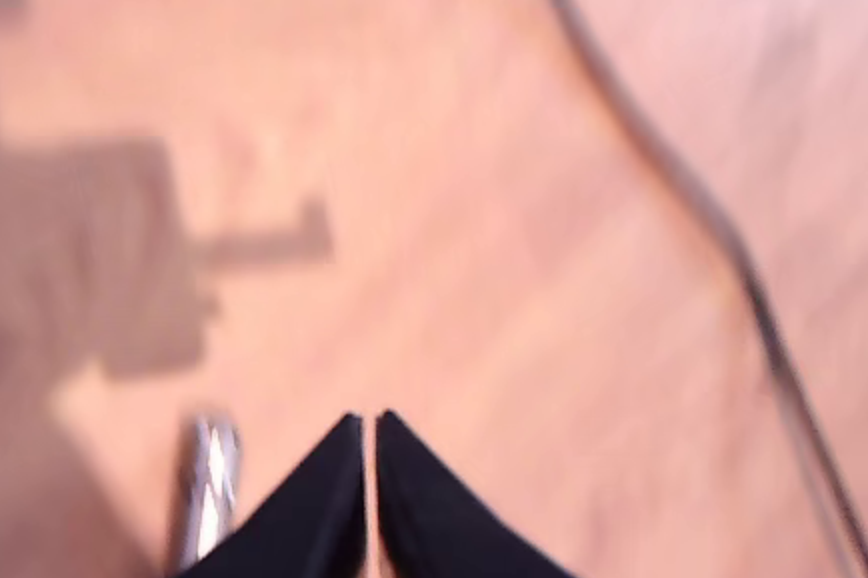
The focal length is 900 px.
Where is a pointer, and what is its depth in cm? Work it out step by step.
Location: (209, 489)
Edge pixels: (176, 493), (236, 500)
Span in the image = sqrt((236 - 176)^2 + (500 - 493)^2) = 60 px
Physical span: about 1.8 cm
Depth = focal length * physical span / span in the image = 900 * 1.8 / 60 = 27.0 cm
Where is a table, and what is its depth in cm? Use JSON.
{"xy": [485, 13], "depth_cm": 31.4}
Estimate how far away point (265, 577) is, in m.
0.087
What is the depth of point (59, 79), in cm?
27.5
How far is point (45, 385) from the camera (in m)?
0.268
